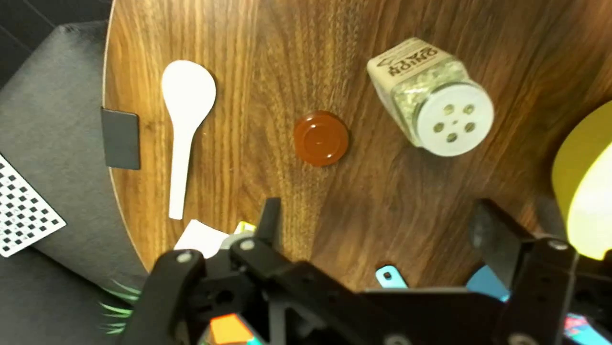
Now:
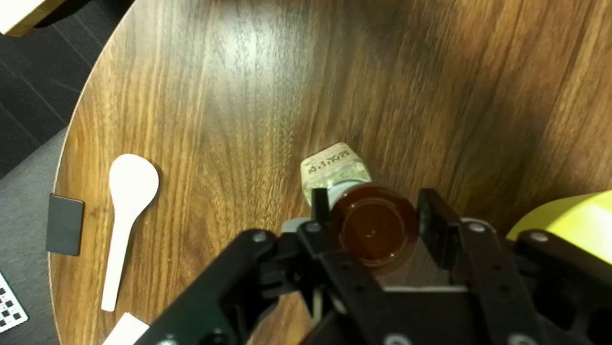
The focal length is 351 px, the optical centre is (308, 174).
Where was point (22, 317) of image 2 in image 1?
[60, 223]
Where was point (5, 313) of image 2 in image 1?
[43, 219]
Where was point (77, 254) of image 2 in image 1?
[138, 168]
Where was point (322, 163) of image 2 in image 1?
[403, 63]
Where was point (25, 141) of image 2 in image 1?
[13, 47]
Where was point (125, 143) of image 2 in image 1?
[173, 47]
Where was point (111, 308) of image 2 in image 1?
[178, 217]
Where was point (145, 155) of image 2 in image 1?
[197, 60]
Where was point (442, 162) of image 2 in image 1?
[518, 55]
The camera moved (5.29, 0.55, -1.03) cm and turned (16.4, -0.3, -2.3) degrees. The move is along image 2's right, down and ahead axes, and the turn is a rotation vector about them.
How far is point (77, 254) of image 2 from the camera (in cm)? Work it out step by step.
Same point in image 1: (138, 168)
Lens distortion: small
Without the rotation = (138, 168) rotated by (-16.4, 0.3, 2.3) degrees = (133, 263)
Shift in x = 133 − 77 = 56 px
Pixels from centre = 133 − 308 = -175 px
Depth = (focal length × move right − pixels from centre × move ahead) / shift = (351 × 5.29 − (-175) × (-1.03)) / 56 = (1856.79 − 180.25) / 56 = 1676.54 / 56 = 29.9 cm
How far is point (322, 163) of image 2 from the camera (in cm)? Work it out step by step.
Same point in image 1: (403, 63)
Lens distortion: small
Without the rotation = (403, 63) rotated by (-16.4, 0.3, 2.3) degrees = (403, 171)
Shift in x = 403 − 322 = 81 px
Pixels from centre = 403 − 308 = 95 px
Depth = (focal length × move right − pixels from centre × move ahead) / shift = (351 × 5.29 − 95 × (-1.03)) / 81 = (1856.79 − (-97.85)) / 81 = 1954.64 / 81 = 24.1 cm
